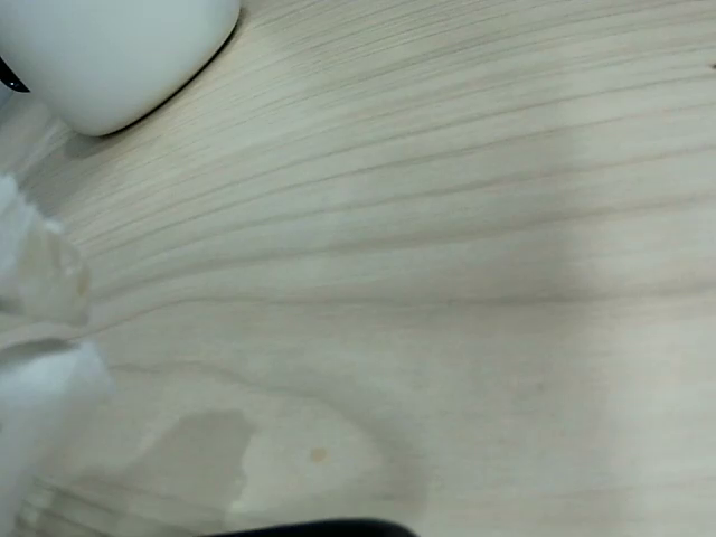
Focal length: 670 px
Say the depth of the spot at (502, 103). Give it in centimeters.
10.9 centimeters.
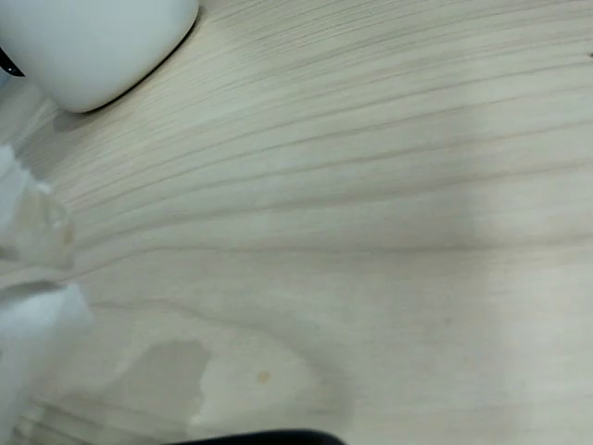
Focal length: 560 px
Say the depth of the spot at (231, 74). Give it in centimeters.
15.7 centimeters.
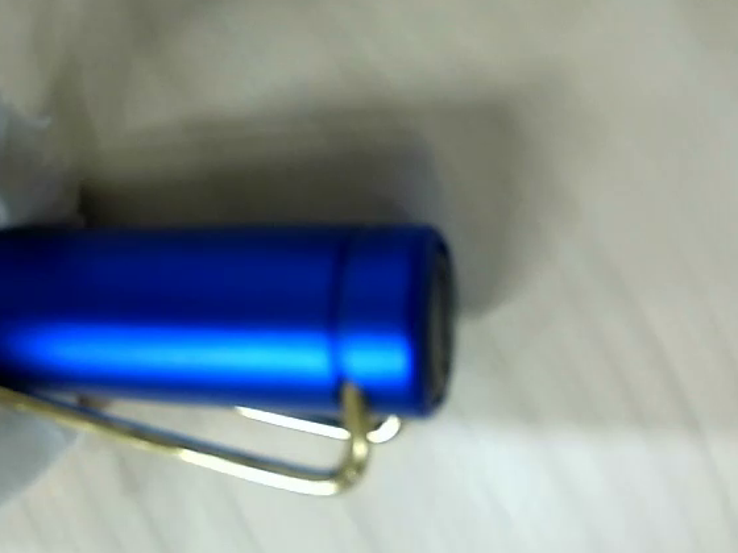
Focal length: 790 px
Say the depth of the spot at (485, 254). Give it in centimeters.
5.1 centimeters.
